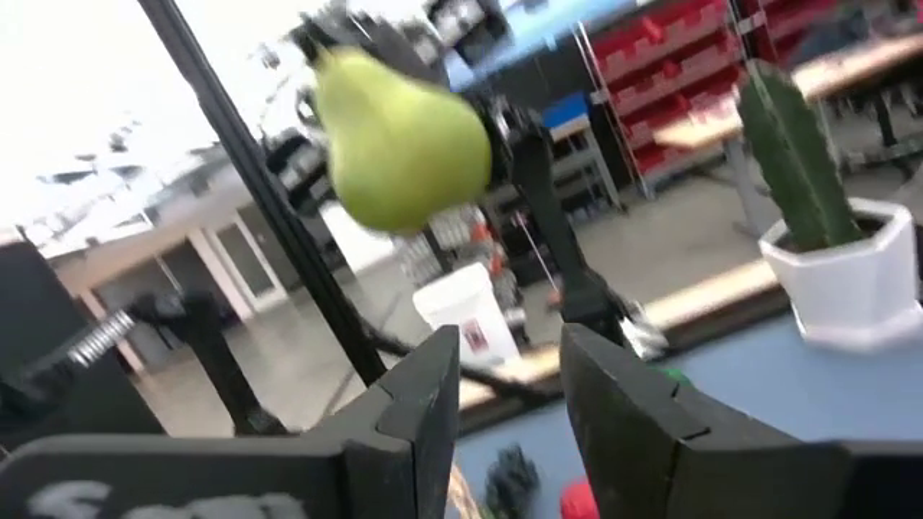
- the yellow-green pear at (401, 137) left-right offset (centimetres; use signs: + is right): -4
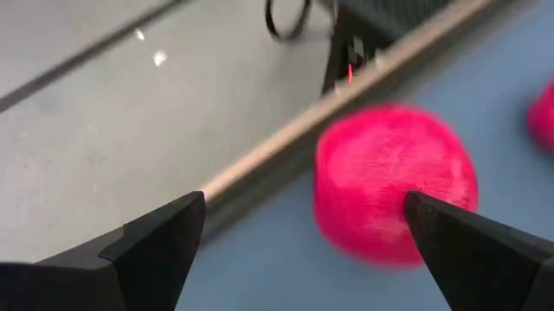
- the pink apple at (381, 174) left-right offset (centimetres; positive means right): 3
